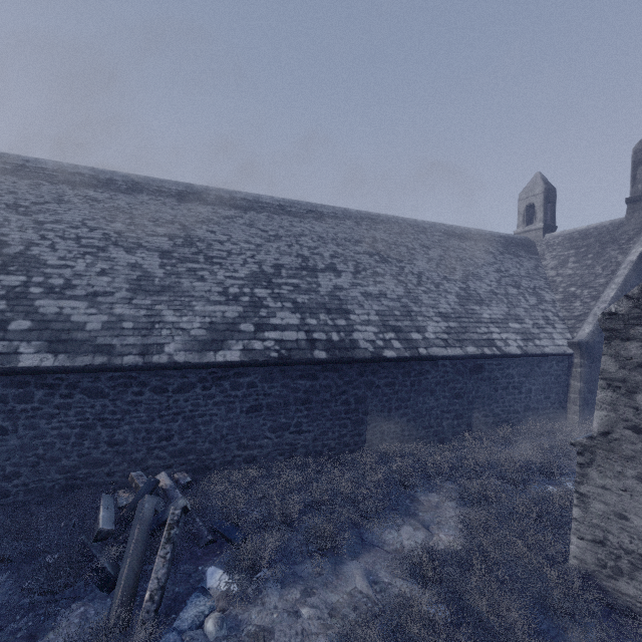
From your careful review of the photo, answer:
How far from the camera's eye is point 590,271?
567 inches

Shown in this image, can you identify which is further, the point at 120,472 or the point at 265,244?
the point at 265,244

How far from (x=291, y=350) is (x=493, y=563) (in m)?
5.34

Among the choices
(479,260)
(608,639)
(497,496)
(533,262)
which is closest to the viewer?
(608,639)

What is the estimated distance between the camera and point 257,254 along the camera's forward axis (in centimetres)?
1073

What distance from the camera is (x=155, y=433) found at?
22.4 ft

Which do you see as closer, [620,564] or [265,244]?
[620,564]

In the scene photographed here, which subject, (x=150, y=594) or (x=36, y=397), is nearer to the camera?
(x=150, y=594)

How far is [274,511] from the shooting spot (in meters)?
5.86

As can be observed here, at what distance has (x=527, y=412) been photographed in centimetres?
1105

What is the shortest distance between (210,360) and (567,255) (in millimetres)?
18163

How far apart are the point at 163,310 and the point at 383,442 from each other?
6.76 m

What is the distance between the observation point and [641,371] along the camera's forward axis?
423cm

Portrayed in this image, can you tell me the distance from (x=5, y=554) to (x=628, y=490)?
9.10 m

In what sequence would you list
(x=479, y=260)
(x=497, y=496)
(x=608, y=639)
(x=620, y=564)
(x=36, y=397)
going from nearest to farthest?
(x=608, y=639), (x=620, y=564), (x=36, y=397), (x=497, y=496), (x=479, y=260)

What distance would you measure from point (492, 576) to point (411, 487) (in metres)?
2.97

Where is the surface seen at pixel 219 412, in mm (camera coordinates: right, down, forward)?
(-2316, 2088, 7301)

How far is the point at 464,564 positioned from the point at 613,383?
354 centimetres

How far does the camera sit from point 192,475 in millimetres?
7125

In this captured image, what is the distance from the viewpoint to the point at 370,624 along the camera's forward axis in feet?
12.6

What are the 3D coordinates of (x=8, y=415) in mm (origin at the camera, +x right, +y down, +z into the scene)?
(-5765, 1749, 5922)

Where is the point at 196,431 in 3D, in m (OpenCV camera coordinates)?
(-2.77, 2.46, 7.13)

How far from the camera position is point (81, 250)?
858cm
